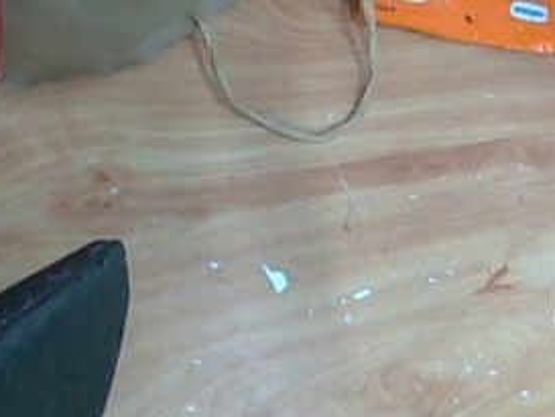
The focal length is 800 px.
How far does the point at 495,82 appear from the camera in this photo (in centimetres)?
40.9

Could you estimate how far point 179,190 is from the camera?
339 mm

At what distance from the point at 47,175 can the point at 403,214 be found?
161 millimetres

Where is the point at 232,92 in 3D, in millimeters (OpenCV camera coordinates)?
(-19, -52, 354)

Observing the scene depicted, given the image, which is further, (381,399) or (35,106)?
(381,399)

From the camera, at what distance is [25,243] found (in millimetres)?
314

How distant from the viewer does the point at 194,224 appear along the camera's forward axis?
33.9cm

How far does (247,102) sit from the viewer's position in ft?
1.167

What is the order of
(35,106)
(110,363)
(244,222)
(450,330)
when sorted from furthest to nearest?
(450,330) → (244,222) → (35,106) → (110,363)

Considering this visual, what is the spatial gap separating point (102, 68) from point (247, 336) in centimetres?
12.6

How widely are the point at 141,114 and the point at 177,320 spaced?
0.087 m

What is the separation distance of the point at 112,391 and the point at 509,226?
208mm

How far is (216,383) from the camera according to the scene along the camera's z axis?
33.2 centimetres

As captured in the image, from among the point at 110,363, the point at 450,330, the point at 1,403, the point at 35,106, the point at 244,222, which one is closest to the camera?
the point at 1,403

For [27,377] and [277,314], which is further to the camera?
[277,314]

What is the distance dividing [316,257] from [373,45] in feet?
0.356

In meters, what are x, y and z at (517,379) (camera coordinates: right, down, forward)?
(0.118, 0.084, 0.386)

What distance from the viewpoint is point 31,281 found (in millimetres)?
127

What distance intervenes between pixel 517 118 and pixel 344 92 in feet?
0.334

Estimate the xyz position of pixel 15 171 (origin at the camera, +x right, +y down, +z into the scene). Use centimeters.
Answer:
(-10.1, -1.5, 31.6)

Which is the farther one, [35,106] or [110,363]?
[35,106]

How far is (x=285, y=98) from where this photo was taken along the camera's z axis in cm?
36.3

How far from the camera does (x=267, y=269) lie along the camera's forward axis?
348mm
